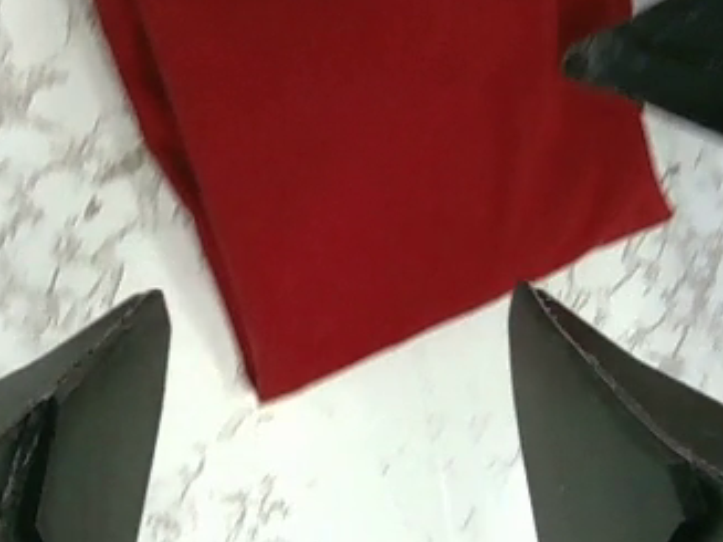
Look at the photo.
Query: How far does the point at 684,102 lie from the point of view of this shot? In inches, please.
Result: Roughly 12.5 in from the viewpoint.
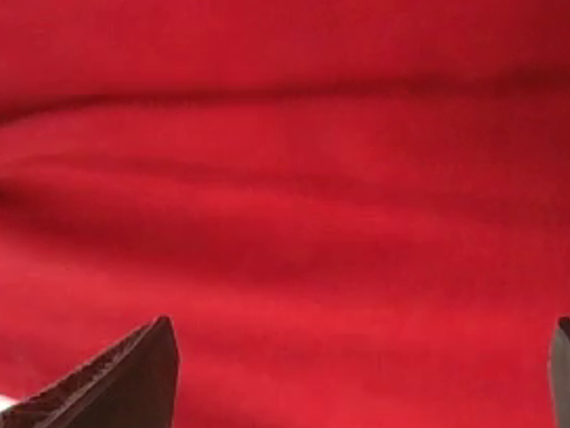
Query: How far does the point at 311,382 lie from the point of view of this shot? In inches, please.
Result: Roughly 9.1 in from the viewpoint.
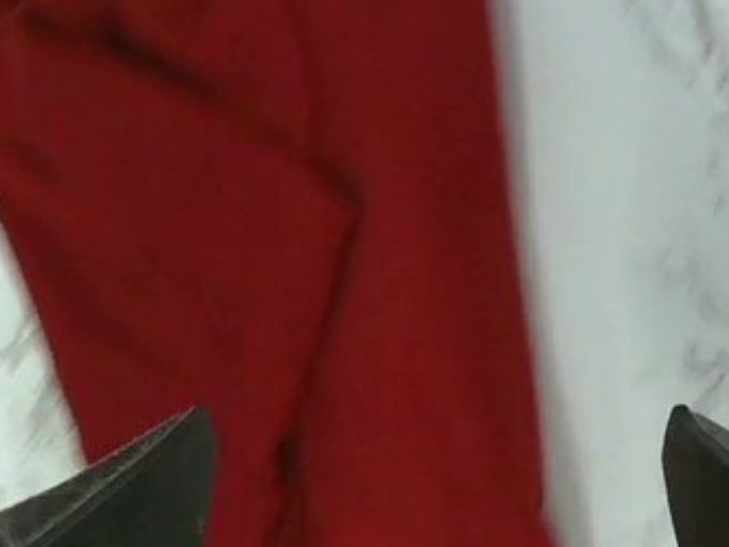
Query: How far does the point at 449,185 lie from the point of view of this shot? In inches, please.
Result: Roughly 11.6 in from the viewpoint.
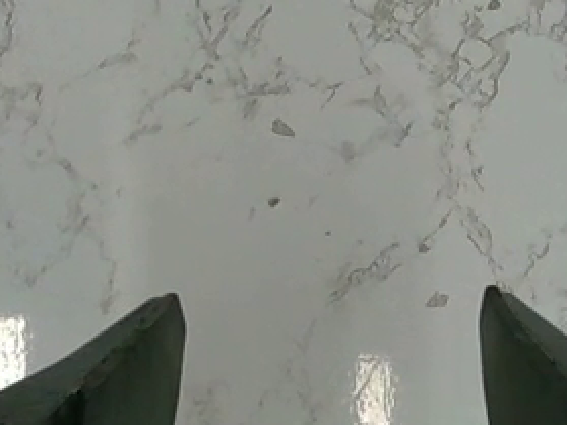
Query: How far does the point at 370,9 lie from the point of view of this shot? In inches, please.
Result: Roughly 14.8 in from the viewpoint.
